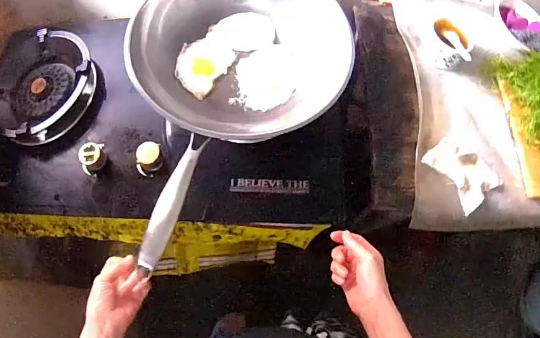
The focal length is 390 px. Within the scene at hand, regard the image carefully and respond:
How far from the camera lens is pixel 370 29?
724 mm

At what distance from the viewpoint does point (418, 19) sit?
740mm

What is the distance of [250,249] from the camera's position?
1.179m

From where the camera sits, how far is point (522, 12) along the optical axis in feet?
2.366

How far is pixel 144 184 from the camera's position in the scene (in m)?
0.629

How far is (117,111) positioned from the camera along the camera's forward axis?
2.314 ft

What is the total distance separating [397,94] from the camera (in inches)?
26.54

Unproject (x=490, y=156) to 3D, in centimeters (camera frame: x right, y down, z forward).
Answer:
(40.6, -3.2, 63.5)

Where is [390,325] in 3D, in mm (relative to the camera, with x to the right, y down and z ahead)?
(156, 195, 450)

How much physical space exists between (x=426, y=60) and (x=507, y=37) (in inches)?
8.89

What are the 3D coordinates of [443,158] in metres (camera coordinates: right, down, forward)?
(0.299, -0.022, 0.625)

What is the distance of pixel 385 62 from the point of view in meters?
0.695

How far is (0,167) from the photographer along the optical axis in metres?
0.640
